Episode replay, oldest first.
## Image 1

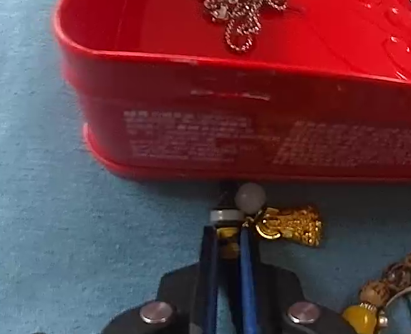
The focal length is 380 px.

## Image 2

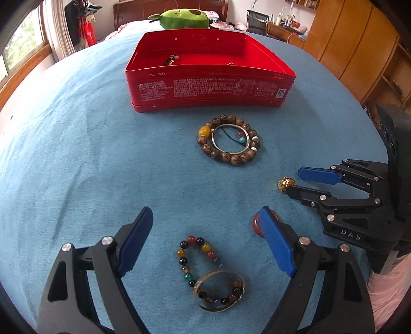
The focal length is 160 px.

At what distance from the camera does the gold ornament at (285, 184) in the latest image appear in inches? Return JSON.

{"result_in": 6.5}

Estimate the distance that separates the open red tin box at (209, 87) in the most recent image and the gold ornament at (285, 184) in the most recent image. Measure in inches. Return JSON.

{"result_in": 6.1}

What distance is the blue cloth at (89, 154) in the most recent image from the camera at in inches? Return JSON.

{"result_in": 6.4}

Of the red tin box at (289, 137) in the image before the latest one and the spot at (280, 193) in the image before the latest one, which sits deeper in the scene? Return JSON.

{"result": "spot at (280, 193) in the image before the latest one"}

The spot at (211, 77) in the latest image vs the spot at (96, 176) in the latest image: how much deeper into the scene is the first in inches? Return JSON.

{"result_in": 1.0}

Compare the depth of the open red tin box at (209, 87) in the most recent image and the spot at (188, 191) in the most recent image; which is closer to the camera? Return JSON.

{"result": "spot at (188, 191) in the most recent image"}

